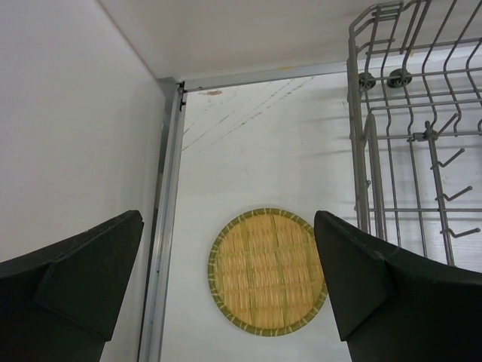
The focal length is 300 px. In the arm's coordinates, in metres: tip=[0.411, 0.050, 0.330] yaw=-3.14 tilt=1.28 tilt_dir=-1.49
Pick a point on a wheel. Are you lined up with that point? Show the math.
Wheel: pixel (404, 77)
Where the gripper would land, going straight down: (289, 273)
Error right in the image: about 0.197 m
Error up in the image: about 0.282 m
Image right, in the arm's axes = (cos(yaw), sin(yaw)) = (cos(-3.14), sin(-3.14)) = (-1.000, -0.002)
Image up, in the arm's axes = (-sin(yaw), cos(yaw)) = (0.002, -1.000)
Move = error right * image right + error up * image up = 0.197 * (-1.000, -0.002) + 0.282 * (0.002, -1.000) = (-0.196, -0.282) m
Goal = tip + move = (0.411, 0.050) + (-0.196, -0.282) = (0.215, -0.232) m
Distance to move = sqrt((-0.196)^2 + (-0.282)^2) = 0.343 m
Lined up (within 0.02 m)? 0.343 >= 0.02, so no
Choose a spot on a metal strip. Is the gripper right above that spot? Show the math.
Metal strip: pixel (153, 326)
Where the gripper would land, going straight down: (289, 273)
Error right in the image: about -0.242 m
Error up in the image: about -0.077 m
Image right, in the arm's axes = (cos(yaw), sin(yaw)) = (cos(-3.14), sin(-3.14)) = (-1.000, -0.002)
Image up, in the arm's axes = (-sin(yaw), cos(yaw)) = (0.002, -1.000)
Move = error right * image right + error up * image up = -0.242 * (-1.000, -0.002) + (-0.077) * (0.002, -1.000) = (0.242, 0.077) m
Goal = tip + move = (0.411, 0.050) + (0.242, 0.077) = (0.653, 0.127) m
Distance to move = sqrt(0.242^2 + 0.077^2) = 0.254 m
Lined up (within 0.02 m)? 0.254 >= 0.02, so no
